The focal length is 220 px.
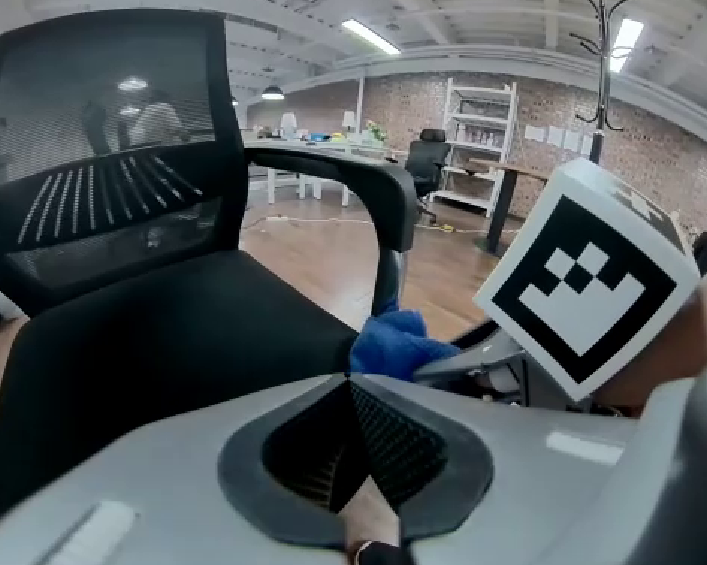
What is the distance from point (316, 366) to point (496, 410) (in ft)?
0.702

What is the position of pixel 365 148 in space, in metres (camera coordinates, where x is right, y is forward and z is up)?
(0.160, 2.532, 1.660)

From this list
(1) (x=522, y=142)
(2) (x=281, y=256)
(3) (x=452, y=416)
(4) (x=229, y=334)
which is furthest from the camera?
(1) (x=522, y=142)

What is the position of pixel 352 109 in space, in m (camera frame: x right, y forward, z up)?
(-0.002, 4.104, 3.717)

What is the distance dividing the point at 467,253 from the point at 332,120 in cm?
455.1

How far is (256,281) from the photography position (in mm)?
375

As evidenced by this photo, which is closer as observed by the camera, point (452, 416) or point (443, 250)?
point (452, 416)

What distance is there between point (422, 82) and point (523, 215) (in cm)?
301.3

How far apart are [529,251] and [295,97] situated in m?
6.622

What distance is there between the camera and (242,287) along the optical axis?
356 millimetres

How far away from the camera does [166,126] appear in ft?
0.843

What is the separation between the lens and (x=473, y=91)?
2.576 metres

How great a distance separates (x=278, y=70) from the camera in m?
3.606

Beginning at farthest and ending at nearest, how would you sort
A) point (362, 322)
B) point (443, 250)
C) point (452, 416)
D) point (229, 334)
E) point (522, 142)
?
point (522, 142)
point (443, 250)
point (362, 322)
point (229, 334)
point (452, 416)

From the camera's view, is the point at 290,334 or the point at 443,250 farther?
the point at 443,250

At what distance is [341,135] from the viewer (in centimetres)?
265.5

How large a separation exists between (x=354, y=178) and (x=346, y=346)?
20.1 centimetres

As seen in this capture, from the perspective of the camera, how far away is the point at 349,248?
1621mm

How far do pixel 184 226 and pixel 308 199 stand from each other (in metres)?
2.643

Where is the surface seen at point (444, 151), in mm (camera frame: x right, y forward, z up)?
(1042, 2227, 1466)

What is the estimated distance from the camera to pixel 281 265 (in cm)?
133.3

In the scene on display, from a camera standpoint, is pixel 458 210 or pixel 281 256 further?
pixel 458 210

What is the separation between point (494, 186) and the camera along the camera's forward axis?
298.6 cm
